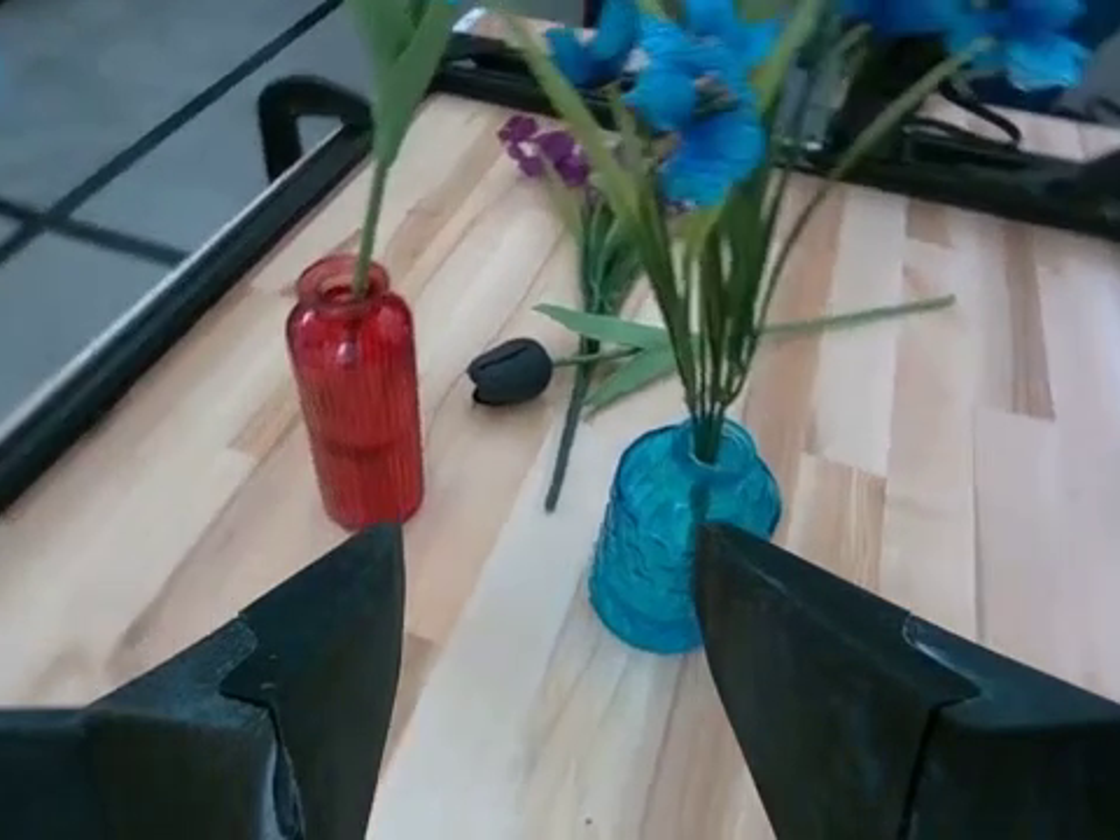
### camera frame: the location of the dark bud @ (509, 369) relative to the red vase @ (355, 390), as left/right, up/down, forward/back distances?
right by 0.065 metres, up by 0.016 metres, forward by 0.109 metres

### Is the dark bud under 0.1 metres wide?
yes

